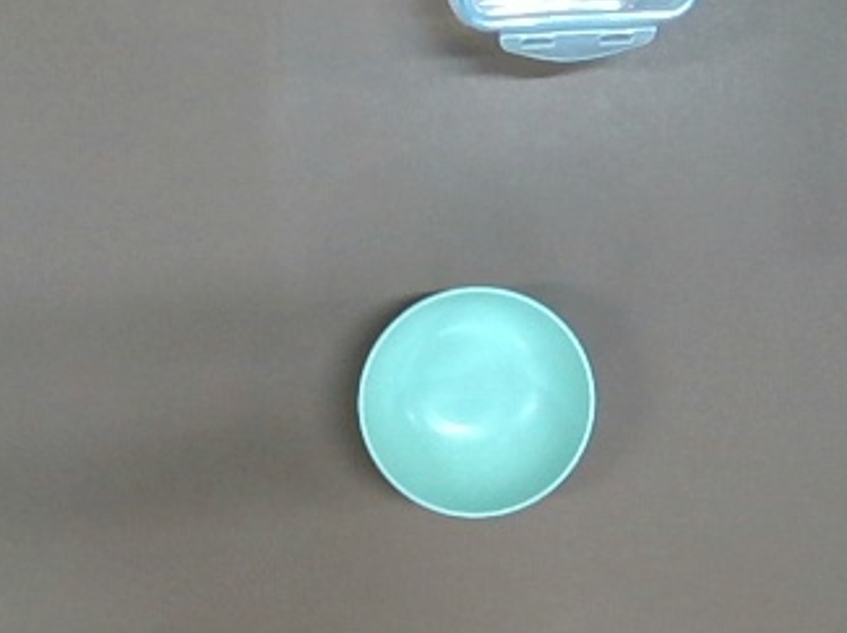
Would a 20 centimeters slot accommodate the green bowl widthwise? True or false?
true
please estimate depth for the green bowl
approx. 61.4 centimeters
